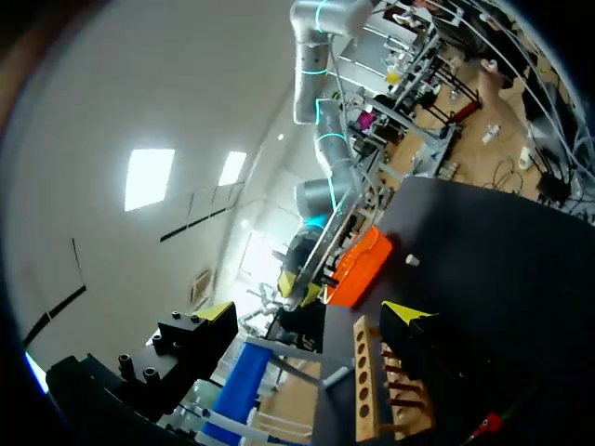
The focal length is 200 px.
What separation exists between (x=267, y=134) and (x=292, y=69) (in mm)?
1459

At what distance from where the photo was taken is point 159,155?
140.9 cm

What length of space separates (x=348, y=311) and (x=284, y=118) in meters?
4.180

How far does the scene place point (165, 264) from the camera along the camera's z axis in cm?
234.3

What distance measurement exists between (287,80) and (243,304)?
5.874m

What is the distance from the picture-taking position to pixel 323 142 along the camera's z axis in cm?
52.0

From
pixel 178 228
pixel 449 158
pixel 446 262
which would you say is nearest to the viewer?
pixel 446 262

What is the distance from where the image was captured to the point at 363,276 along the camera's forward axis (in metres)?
0.583

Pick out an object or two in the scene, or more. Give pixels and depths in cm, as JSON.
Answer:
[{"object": "orange tray", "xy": [358, 268], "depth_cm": 57.3}, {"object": "stopper", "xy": [410, 259], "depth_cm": 39.2}, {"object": "rack", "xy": [367, 381], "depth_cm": 21.4}]

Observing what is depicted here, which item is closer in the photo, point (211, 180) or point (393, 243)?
point (393, 243)

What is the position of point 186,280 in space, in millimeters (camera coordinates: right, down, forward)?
(-2270, 892, 3136)

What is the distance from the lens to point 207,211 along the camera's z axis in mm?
3018

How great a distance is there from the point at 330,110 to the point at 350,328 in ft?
2.298

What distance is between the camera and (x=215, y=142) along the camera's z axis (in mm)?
2278

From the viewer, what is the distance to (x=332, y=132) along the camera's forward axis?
0.528 meters

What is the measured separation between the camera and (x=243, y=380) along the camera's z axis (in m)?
0.306

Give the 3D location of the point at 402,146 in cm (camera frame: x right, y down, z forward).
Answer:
(202.1, -184.6, 358.5)

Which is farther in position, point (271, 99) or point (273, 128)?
point (273, 128)
